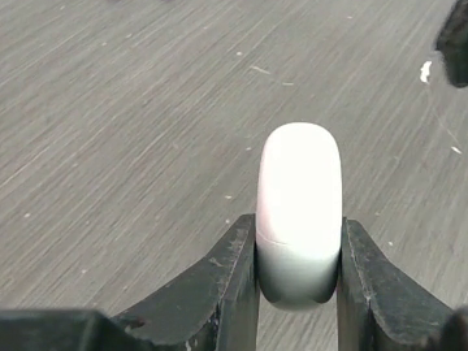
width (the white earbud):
2.0 centimetres.
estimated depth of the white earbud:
12.0 centimetres.
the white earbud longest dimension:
4.5 centimetres.
